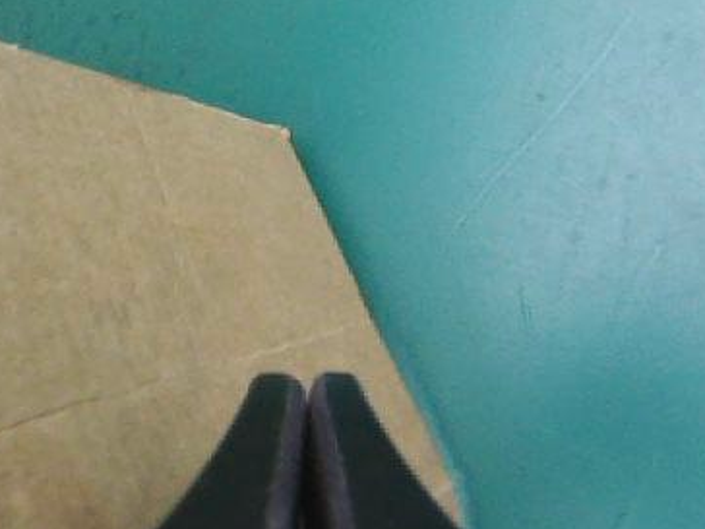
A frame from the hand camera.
measured depth of point (419, 345)	26.3 cm.
real distance point (620, 498) to point (419, 345)	6.1 cm.
measured distance point (504, 415) to point (479, 92)	8.6 cm.
point (471, 307) depth from viewpoint	25.9 cm.
direct distance point (471, 307)–point (409, 53)	7.3 cm.
depth of point (620, 498)	24.5 cm.
point (479, 92) range from camera	26.1 cm.
